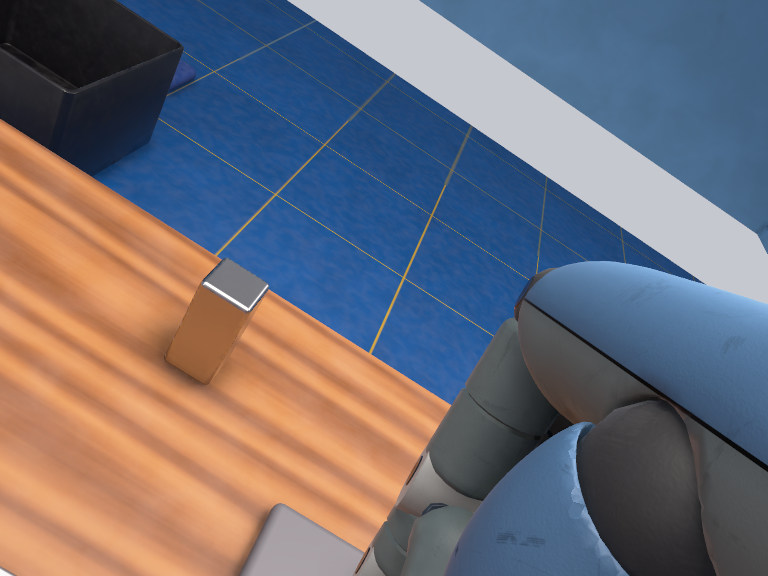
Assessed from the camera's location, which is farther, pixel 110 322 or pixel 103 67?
pixel 103 67

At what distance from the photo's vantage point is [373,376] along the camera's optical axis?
756 millimetres

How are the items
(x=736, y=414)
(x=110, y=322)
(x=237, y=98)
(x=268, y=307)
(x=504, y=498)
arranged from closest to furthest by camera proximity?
(x=736, y=414) → (x=504, y=498) → (x=110, y=322) → (x=268, y=307) → (x=237, y=98)

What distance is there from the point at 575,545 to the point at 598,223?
3979mm

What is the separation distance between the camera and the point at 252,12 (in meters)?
3.441

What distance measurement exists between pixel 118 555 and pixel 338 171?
2335 mm

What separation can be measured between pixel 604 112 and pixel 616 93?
17.5 centimetres

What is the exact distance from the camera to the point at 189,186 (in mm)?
2143

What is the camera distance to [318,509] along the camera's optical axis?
595 mm

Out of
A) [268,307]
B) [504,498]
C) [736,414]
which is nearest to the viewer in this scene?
[736,414]

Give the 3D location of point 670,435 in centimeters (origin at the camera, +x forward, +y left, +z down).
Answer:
(10.7, -4.6, 2.4)

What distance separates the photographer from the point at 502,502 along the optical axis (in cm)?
12.1

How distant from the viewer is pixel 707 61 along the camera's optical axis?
514.2 centimetres

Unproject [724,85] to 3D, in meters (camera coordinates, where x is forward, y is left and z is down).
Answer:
(5.198, -2.677, -1.592)

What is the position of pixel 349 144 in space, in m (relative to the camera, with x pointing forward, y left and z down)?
(2.941, 0.153, -0.638)

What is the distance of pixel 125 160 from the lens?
6.792 feet

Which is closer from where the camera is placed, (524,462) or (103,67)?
(524,462)

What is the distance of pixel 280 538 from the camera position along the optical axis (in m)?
0.533

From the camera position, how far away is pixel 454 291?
8.270 feet

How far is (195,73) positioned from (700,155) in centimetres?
446.1

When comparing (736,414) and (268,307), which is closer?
(736,414)

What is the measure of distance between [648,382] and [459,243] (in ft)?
8.915

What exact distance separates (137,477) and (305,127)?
8.084 ft
